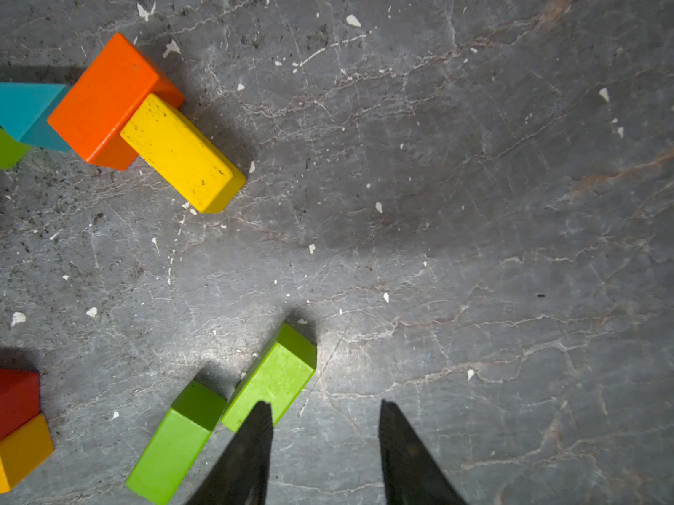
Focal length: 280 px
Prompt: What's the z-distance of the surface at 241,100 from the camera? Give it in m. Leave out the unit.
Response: 0.175

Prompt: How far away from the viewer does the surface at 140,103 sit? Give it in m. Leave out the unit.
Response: 0.148

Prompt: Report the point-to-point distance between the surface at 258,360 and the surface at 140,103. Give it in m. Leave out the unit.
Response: 0.151

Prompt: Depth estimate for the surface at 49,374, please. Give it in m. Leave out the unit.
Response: 0.195

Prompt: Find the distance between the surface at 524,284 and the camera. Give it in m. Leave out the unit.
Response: 0.194

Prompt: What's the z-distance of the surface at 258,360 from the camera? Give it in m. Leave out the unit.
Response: 0.180

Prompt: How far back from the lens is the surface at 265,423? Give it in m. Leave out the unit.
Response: 0.084

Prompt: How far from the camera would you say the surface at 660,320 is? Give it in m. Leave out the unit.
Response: 0.200

